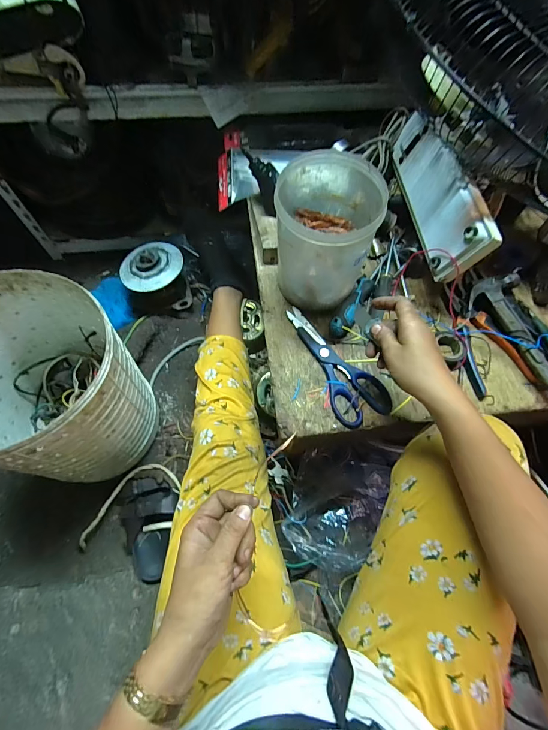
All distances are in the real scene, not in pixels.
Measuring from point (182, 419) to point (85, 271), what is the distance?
57.5 centimetres

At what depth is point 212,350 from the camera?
0.68 m

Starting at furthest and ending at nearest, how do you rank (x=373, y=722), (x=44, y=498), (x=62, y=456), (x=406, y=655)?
(x=44, y=498) > (x=62, y=456) > (x=406, y=655) > (x=373, y=722)

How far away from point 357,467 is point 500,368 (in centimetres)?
30.2

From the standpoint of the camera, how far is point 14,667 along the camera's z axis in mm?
605

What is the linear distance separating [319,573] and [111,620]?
1.321 feet

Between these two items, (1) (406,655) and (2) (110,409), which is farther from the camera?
(2) (110,409)

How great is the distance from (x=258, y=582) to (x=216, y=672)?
0.10 metres

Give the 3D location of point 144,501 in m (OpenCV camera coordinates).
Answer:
(-0.260, 0.275, 0.690)

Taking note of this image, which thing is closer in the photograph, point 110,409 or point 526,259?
point 110,409

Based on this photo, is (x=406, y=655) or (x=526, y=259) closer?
(x=406, y=655)

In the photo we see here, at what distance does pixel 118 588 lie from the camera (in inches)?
26.07

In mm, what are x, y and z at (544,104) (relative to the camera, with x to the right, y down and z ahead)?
(351, -339, 445)

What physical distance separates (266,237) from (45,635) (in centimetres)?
81.5

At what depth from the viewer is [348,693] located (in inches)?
12.51

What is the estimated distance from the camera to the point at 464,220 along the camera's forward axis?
463 millimetres

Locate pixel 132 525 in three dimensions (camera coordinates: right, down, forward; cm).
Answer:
(-28.1, 32.0, 68.2)

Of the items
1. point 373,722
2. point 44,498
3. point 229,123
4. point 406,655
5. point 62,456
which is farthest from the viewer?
point 44,498

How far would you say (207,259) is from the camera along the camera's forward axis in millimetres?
793

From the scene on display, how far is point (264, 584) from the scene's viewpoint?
0.45 m

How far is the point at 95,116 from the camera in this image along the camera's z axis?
0.63m

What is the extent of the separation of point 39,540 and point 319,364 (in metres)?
0.67

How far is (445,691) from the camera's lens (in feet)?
1.15
